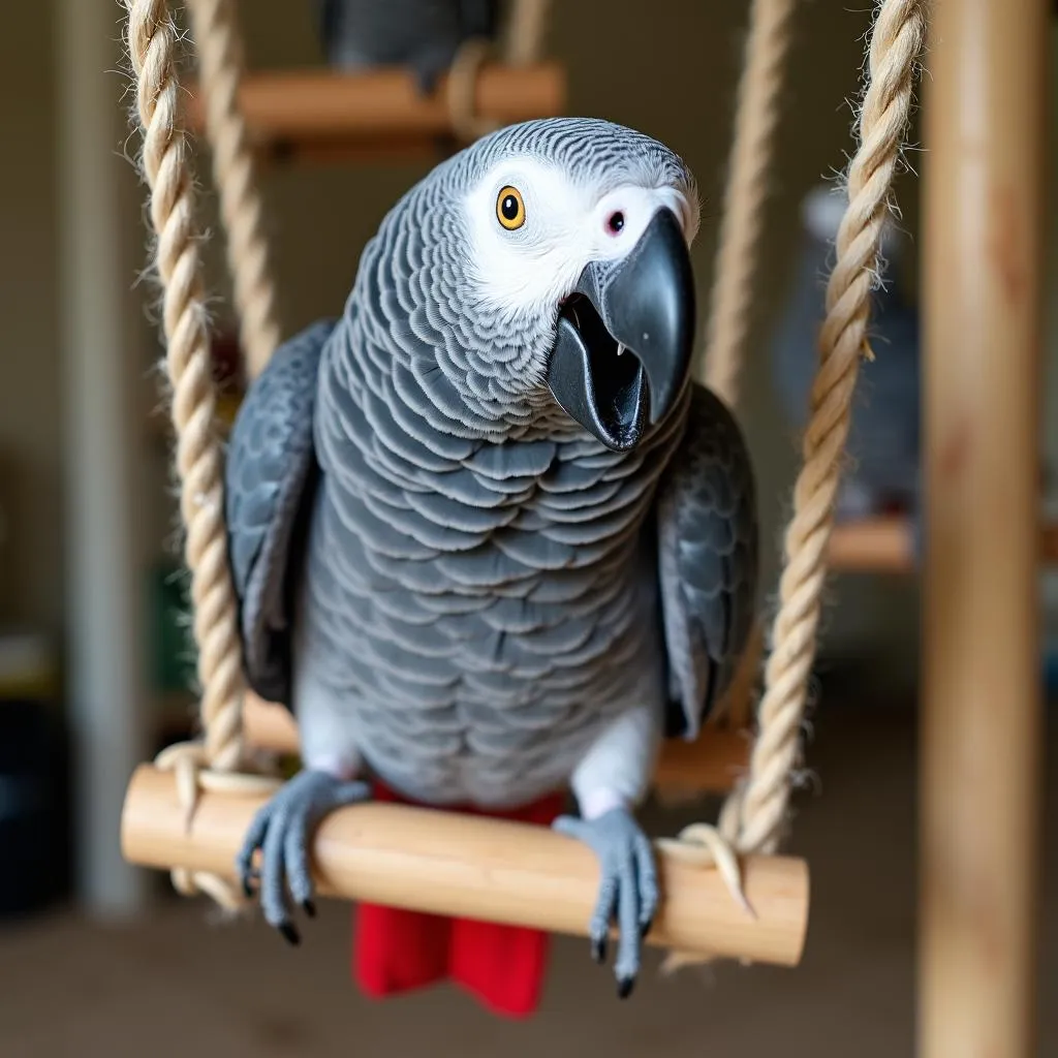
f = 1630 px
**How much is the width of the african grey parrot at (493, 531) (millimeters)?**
166

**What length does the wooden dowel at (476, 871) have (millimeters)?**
211

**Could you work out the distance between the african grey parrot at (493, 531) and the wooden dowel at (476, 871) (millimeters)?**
103

